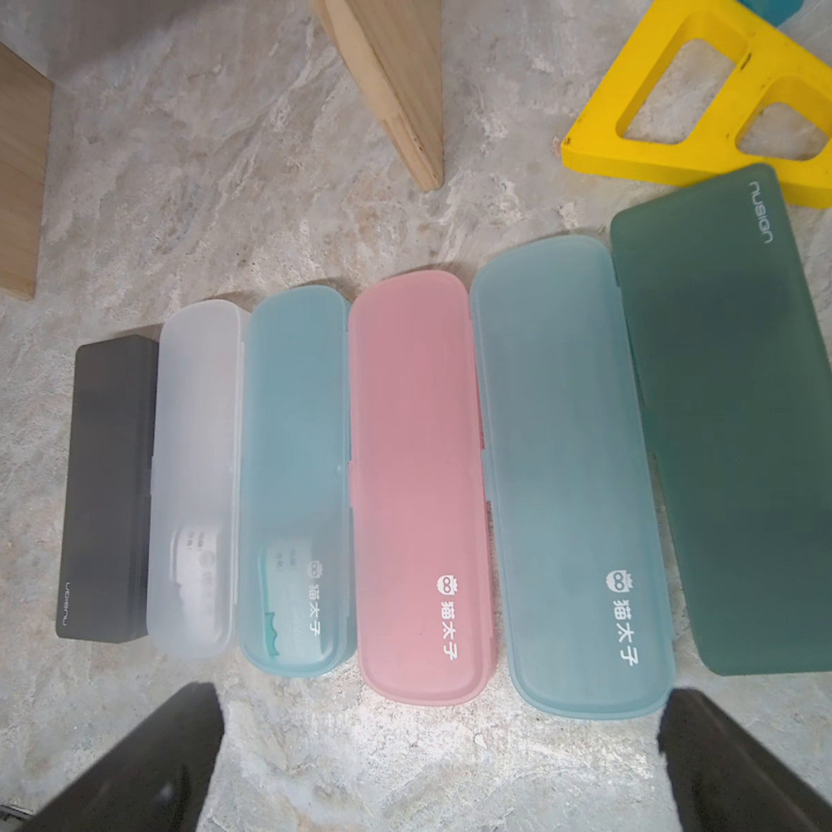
Looking at this frame, should the TCP go left to align with the black case near x=109, y=491? Answer yes or no.
=> Yes.
Looking at this frame, should the TCP go left to align with the dark green case near x=751, y=432? Answer yes or no.
=> No.
Give the along-axis distance from the fingertip plane to the black case near x=109, y=491. (in m)
=> 0.215
